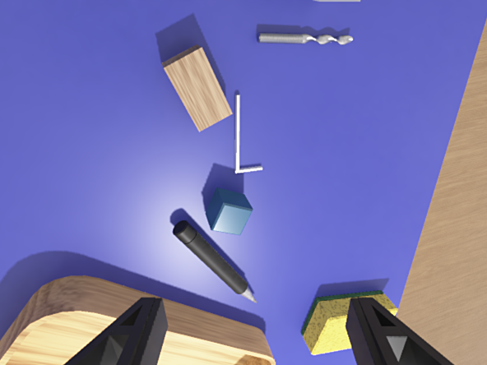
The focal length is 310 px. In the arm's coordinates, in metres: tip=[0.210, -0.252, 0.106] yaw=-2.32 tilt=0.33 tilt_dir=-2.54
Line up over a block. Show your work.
Block: pixel (197, 87)
Going straight down, the gripper lands at: (185, 136)
Error right in the picture ≈ 0.011 m
Error up in the picture ≈ 0.039 m
Picture right, in the arm's axes = (cos(yaw), sin(yaw)) = (cos(-2.32), sin(-2.32)) = (-0.681, -0.732)
Picture up, in the arm's axes = (-sin(yaw), cos(yaw)) = (0.732, -0.681)
Move = error right * picture right + error up * picture up = 0.011 * (-0.681, -0.732) + 0.039 * (0.732, -0.681) = (0.021, -0.035) m
Goal = tip + move = (0.210, -0.252) + (0.021, -0.035) = (0.231, -0.287) m
Length of the move = sqrt(0.021^2 + (-0.035)^2) = 0.041 m
Lined up before the move (within 0.02 m)? 0.041 >= 0.02, so no
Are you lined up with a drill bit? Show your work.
Drill bit: pixel (300, 39)
Going straight down, the gripper lands at: (185, 136)
Error right in the picture ≈ 0.088 m
Error up in the picture ≈ 0.061 m
Picture right, in the arm's axes = (cos(yaw), sin(yaw)) = (cos(-2.32), sin(-2.32)) = (-0.681, -0.732)
Picture up, in the arm's axes = (-sin(yaw), cos(yaw)) = (0.732, -0.681)
Move = error right * picture right + error up * picture up = 0.088 * (-0.681, -0.732) + 0.061 * (0.732, -0.681) = (-0.015, -0.106) m
Goal = tip + move = (0.210, -0.252) + (-0.015, -0.106) = (0.195, -0.358) m
Length of the move = sqrt((-0.015)^2 + (-0.106)^2) = 0.107 m
Lined up (within 0.02 m)? 0.107 >= 0.02, so no
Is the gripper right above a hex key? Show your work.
Hex key: pixel (237, 139)
Going straight down, the gripper lands at: (185, 136)
Error right in the picture ≈ 0.039 m
Error up in the picture ≈ -0.007 m
Picture right, in the arm's axes = (cos(yaw), sin(yaw)) = (cos(-2.32), sin(-2.32)) = (-0.681, -0.732)
Picture up, in the arm's axes = (-sin(yaw), cos(yaw)) = (0.732, -0.681)
Move = error right * picture right + error up * picture up = 0.039 * (-0.681, -0.732) + (-0.007) * (0.732, -0.681) = (-0.032, -0.024) m
Goal = tip + move = (0.210, -0.252) + (-0.032, -0.024) = (0.178, -0.276) m
Length of the move = sqrt((-0.032)^2 + (-0.024)^2) = 0.040 m
Lined up (within 0.02 m)? 0.040 >= 0.02, so no
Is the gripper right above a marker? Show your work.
Marker: pixel (211, 258)
Going straight down, the gripper lands at: (185, 136)
Error right in the picture ≈ 0.006 m
Error up in the picture ≈ -0.114 m
Picture right, in the arm's axes = (cos(yaw), sin(yaw)) = (cos(-2.32), sin(-2.32)) = (-0.681, -0.732)
Picture up, in the arm's axes = (-sin(yaw), cos(yaw)) = (0.732, -0.681)
Move = error right * picture right + error up * picture up = 0.006 * (-0.681, -0.732) + (-0.114) * (0.732, -0.681) = (-0.088, 0.073) m
Goal = tip + move = (0.210, -0.252) + (-0.088, 0.073) = (0.122, -0.179) m
Length of the move = sqrt((-0.088)^2 + 0.073^2) = 0.114 m
Lined up (within 0.02 m)? 0.114 >= 0.02, so no
